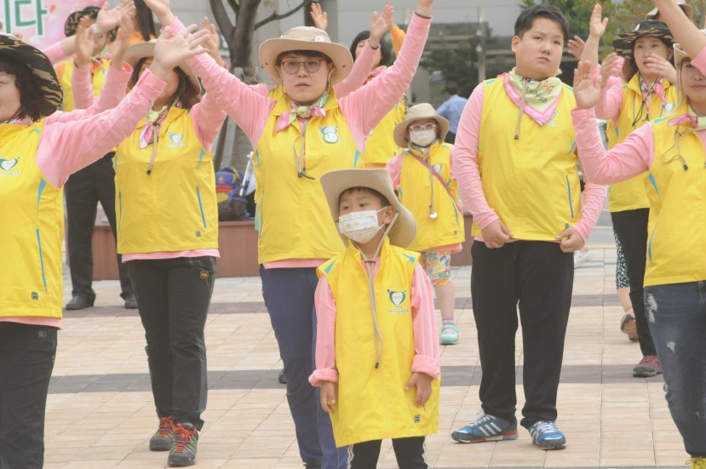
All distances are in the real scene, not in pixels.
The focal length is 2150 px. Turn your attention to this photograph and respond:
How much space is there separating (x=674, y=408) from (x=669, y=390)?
0.08 metres

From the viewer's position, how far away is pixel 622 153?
31.3 ft

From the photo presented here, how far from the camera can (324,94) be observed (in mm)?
9898

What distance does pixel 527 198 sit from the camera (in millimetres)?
11066

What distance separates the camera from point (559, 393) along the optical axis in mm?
13102

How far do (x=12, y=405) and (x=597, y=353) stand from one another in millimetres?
7639

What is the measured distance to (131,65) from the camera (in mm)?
11383

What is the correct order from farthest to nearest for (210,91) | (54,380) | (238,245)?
(238,245)
(54,380)
(210,91)

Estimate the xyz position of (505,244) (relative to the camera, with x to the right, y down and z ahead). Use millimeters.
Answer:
(798, 54, 11264)

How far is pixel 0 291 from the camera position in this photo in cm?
814

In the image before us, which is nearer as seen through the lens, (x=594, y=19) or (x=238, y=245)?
(x=594, y=19)

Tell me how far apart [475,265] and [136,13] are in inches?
144

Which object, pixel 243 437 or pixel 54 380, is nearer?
pixel 243 437

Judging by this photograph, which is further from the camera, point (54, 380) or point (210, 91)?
point (54, 380)

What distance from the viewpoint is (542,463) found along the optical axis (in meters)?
10.5

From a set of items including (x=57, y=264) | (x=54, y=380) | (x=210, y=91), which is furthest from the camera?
(x=54, y=380)

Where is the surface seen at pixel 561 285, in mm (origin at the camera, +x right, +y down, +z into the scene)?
(1089, 267, 11224)

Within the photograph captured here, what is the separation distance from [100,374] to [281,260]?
5.79m

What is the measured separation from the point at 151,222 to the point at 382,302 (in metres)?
3.08

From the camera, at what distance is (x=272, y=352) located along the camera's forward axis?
16046 mm

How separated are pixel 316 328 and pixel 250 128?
4.54 feet

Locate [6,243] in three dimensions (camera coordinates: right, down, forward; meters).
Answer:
(-1.32, 0.04, 8.17)

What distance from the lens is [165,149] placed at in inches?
442
